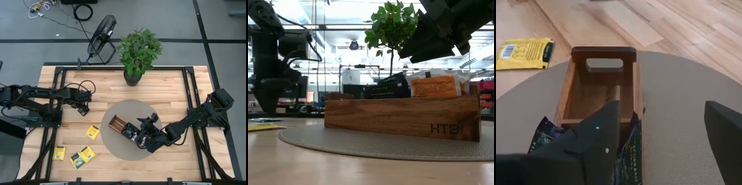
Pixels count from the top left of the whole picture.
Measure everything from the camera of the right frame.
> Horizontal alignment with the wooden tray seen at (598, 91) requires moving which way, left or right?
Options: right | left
left
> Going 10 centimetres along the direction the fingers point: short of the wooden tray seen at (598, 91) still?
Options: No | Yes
Yes
